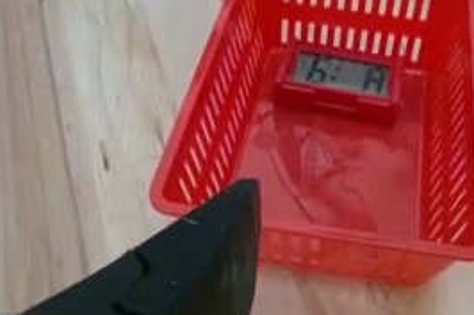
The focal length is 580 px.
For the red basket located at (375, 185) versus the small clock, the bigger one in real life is the red basket.
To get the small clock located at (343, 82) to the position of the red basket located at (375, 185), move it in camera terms 14 mm to the right, 48 mm down and 25 mm back.
